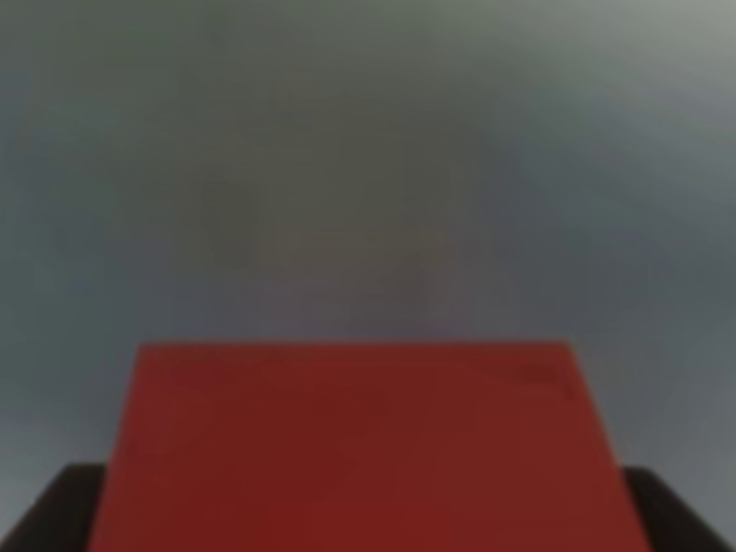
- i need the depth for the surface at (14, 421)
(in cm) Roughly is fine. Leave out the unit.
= 17
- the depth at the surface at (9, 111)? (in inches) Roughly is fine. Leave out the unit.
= 6
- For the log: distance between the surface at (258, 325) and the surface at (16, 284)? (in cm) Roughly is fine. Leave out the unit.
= 3
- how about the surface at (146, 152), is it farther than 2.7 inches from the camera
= Yes
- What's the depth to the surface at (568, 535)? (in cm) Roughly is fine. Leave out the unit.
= 10
